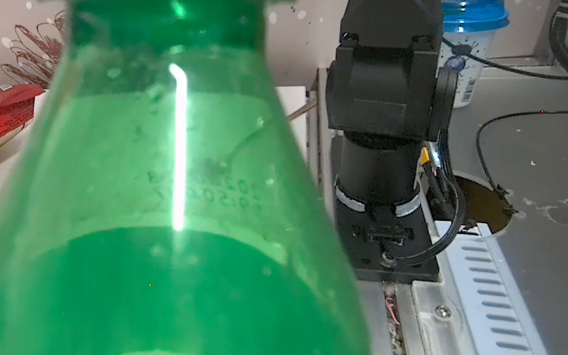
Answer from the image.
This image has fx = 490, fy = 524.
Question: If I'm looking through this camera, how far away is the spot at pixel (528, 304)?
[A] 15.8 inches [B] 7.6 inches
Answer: A

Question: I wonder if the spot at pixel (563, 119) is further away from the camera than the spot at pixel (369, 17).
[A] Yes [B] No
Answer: A

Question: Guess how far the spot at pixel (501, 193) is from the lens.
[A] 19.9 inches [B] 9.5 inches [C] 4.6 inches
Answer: A

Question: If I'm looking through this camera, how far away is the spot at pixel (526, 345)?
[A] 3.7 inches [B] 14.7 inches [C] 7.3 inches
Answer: B

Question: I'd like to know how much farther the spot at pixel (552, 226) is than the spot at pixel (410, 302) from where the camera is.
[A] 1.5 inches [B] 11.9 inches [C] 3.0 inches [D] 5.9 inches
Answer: C

